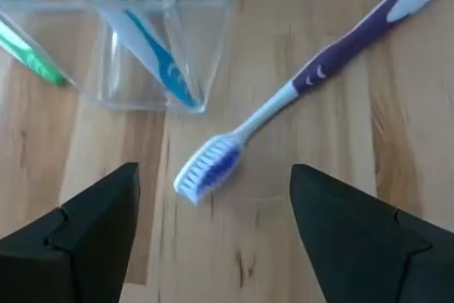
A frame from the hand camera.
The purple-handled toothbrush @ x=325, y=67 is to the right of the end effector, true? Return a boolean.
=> true
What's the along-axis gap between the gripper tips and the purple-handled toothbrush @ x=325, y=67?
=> about 5.6 centimetres
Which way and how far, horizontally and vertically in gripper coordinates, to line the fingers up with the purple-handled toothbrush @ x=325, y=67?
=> right by 5.3 centimetres; up by 2.6 centimetres
